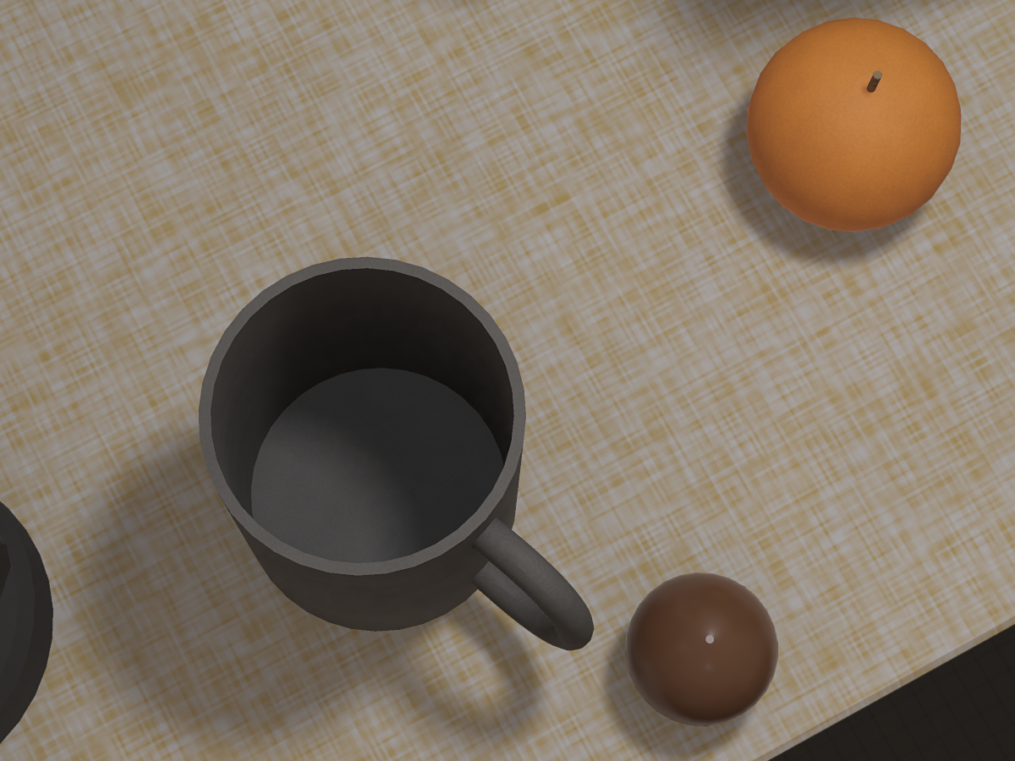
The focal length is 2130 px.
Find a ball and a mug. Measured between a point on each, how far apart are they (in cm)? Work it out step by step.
Ball: at (701, 648), depth ≈ 57.7 cm
Mug: at (379, 451), depth ≈ 62.8 cm
Offset in the image plane ≈ 10.4 cm
Depth offset = 62.8 - 57.7 = 5.1 cm
Distance = sqrt(offset in the image plane^2 + depth offset^2) = sqrt(10.4^2 + 5.1^2) = 11.6 cm
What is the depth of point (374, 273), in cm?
54.0
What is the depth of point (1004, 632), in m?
1.345
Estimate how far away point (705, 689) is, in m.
0.578
